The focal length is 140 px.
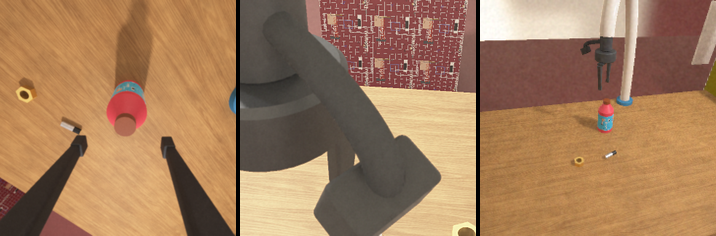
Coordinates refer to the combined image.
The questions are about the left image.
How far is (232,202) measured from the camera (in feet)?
1.46

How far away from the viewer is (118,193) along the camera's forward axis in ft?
1.56

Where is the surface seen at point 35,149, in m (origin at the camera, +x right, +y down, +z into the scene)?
(-0.229, 0.089, 0.424)

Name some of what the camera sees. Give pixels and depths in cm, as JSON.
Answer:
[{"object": "bottle", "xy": [127, 108], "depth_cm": 20.5}, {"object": "battery", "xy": [71, 127], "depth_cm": 36.4}, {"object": "nut", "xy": [24, 96], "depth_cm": 34.6}]

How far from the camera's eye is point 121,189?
46.5cm

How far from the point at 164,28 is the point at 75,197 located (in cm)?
54.5

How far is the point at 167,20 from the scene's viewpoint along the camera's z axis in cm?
25.6

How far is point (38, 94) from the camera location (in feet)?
1.14

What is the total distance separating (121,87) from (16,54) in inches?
9.19

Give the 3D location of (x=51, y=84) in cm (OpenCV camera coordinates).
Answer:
(-14.7, -7.4, 33.5)

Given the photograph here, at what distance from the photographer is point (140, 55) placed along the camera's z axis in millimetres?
286

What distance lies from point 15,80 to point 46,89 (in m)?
0.07

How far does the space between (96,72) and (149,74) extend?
0.11 metres

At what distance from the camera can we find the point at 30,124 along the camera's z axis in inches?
15.26

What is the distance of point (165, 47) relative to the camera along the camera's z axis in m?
0.28
